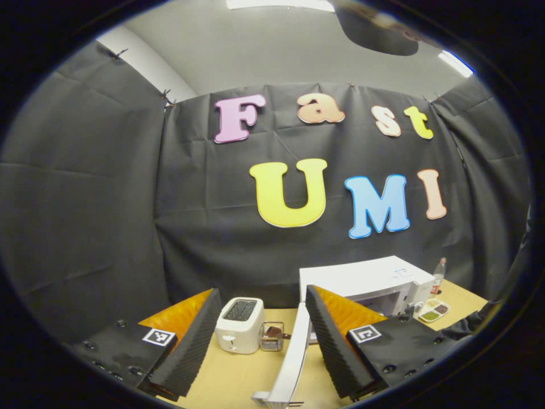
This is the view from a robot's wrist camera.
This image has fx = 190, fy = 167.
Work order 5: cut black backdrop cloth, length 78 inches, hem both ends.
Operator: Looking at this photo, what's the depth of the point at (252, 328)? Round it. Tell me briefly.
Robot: Measured from the camera, the point at (252, 328) is 42cm away.
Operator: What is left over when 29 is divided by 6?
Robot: A remainder of 5
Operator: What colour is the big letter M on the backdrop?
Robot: The letter M is blue.
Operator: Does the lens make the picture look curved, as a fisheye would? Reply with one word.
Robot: Yes
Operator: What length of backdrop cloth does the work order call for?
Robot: The work order calls for a length of 78 inches.
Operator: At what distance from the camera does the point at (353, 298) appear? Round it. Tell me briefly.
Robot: Measured from the camera, the point at (353, 298) is 39cm away.
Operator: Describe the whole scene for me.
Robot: A wide-angle view shows two gripper fingers reaching over a light tabletop with a few white appliances and small items on it. Behind the table hangs dark fabric decorated with large colourful letters.
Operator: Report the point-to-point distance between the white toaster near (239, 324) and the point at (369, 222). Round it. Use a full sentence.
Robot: Taking depth into account, the white toaster near (239, 324) and the point at (369, 222) are 72cm apart.
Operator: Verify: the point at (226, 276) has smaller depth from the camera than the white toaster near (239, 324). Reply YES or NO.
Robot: NO
